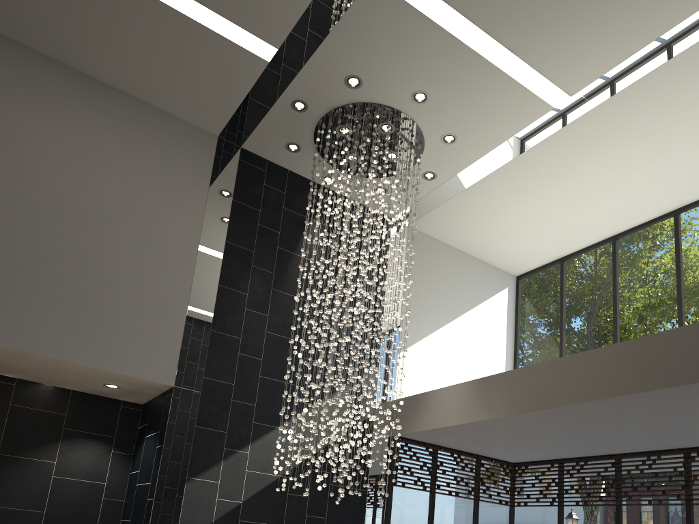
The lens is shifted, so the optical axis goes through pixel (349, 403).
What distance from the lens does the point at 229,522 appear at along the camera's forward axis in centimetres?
643

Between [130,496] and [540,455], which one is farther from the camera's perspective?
[540,455]

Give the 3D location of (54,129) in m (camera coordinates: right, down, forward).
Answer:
(-3.02, -2.81, 6.04)

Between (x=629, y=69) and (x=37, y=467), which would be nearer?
(x=629, y=69)

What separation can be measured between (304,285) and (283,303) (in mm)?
413

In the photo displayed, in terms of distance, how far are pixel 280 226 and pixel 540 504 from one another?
206 inches

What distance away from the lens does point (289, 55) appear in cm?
581

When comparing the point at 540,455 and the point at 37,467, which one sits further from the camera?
the point at 540,455

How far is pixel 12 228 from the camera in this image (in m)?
5.69

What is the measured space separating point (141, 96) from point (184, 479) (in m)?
4.27

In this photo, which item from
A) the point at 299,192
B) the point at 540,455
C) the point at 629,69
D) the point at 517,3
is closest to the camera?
the point at 517,3

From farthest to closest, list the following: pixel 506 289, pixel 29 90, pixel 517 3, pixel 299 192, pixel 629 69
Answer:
1. pixel 506 289
2. pixel 299 192
3. pixel 29 90
4. pixel 629 69
5. pixel 517 3

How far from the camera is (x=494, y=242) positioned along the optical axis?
28.9 feet

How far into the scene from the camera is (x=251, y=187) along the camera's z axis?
7.22 meters

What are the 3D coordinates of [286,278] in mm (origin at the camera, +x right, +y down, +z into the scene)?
(-783, -1547, 7301)

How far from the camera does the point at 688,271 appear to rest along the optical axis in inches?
287

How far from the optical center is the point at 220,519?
6.38m

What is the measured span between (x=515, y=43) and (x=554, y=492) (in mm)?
5545

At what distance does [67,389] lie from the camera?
6.93 meters

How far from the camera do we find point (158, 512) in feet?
19.8

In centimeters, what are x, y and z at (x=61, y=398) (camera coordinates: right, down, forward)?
(-336, -5, 688)

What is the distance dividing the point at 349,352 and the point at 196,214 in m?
2.48

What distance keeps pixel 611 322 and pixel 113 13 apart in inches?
269
